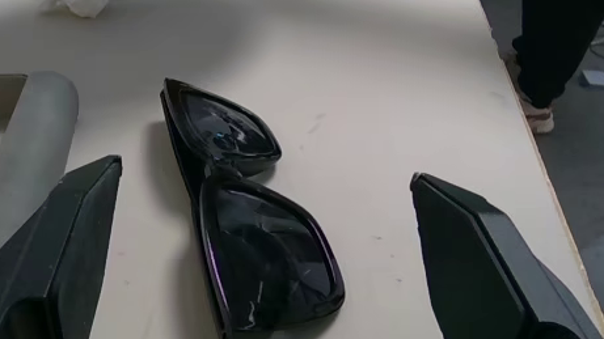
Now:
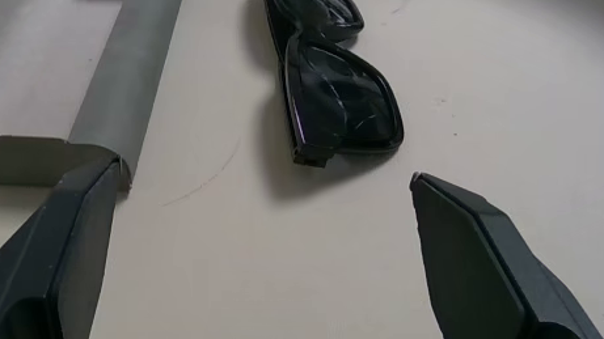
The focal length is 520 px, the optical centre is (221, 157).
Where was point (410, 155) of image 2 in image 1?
[354, 312]
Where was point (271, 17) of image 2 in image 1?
[179, 151]
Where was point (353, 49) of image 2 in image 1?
[272, 183]
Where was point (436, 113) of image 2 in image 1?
[374, 254]
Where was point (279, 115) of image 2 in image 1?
[198, 280]
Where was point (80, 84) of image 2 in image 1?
out of view
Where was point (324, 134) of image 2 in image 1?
[256, 307]
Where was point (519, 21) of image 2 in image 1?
[435, 137]
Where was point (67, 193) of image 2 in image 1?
on the gripper
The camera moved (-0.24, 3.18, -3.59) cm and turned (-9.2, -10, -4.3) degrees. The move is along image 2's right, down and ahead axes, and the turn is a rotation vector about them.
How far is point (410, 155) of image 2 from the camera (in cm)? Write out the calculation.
Match in image 1: (354, 312)
Lens distortion: small
Corrected for the turn = (354, 312) rotated by (9.2, 10, 4.3) degrees = (440, 244)
Disparity in y = 244 - 155 = 89 px
Pixels from centre = 244 - 157 = 87 px
Depth = (focal length * move down - pixels from centre * move ahead) / disparity = (520 * 3.18 - 87 * (-3.59)) / 89 = (1653.6 - (-312.33)) / 89 = 1965.93 / 89 = 22.1 cm
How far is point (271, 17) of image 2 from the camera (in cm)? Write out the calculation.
Match in image 1: (179, 151)
Lens distortion: small
Corrected for the turn = (179, 151) rotated by (9.2, 10, 4.3) degrees = (274, 67)
Disparity in y = 67 - 17 = 50 px
Pixels from centre = 67 - 157 = -90 px
Depth = (focal length * move down - pixels from centre * move ahead) / disparity = (520 * 3.18 - (-90) * (-3.59)) / 50 = (1653.6 - 323.1) / 50 = 1330.5 / 50 = 26.6 cm
